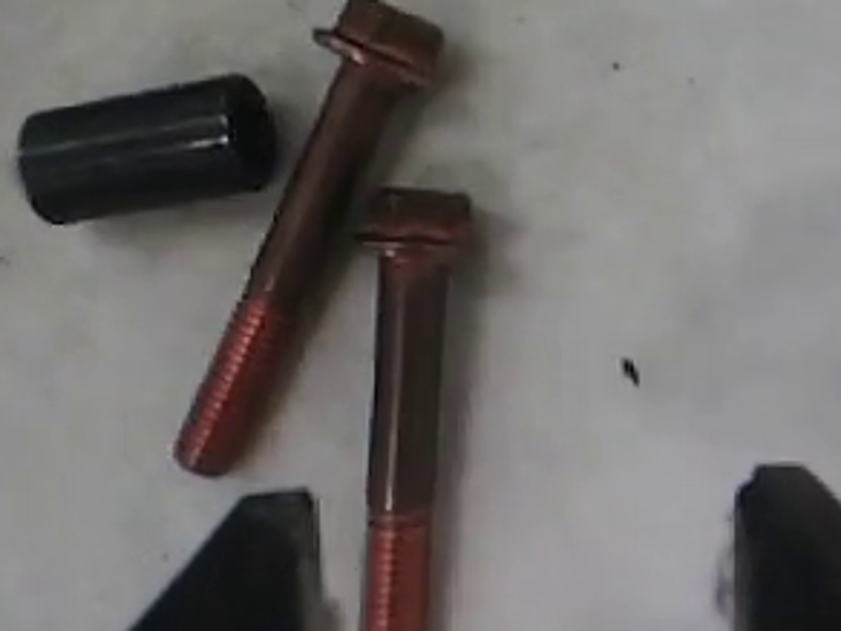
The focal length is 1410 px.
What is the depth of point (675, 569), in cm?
19.3
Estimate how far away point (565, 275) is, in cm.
19.9
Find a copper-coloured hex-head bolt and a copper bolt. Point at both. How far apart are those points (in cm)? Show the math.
Copper-coloured hex-head bolt: pixel (390, 50), depth: about 19.6 cm
Copper bolt: pixel (416, 229), depth: about 19.6 cm
Gap in the image plane: about 2.5 cm
Depth gap = 19.6 - 19.6 = 0.0 cm
Distance = sqrt(gap in the image plane^2 + depth gap^2) = sqrt(2.5^2 + 0.0^2) = 2.5 cm
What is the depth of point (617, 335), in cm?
19.7
